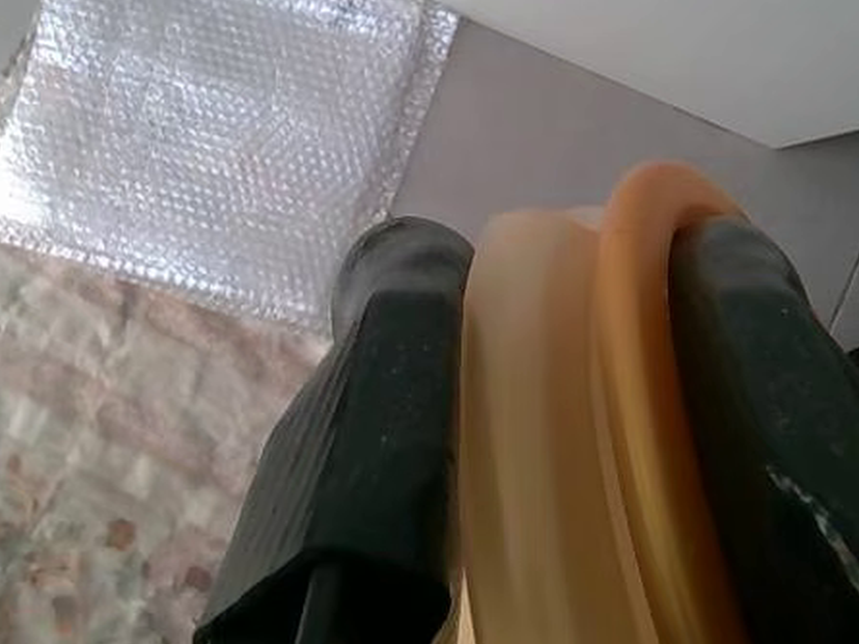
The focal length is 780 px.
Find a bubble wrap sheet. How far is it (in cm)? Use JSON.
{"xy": [215, 116], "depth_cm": 61.9}
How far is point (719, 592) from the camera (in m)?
0.064
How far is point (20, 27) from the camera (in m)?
0.627
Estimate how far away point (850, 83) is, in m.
0.433
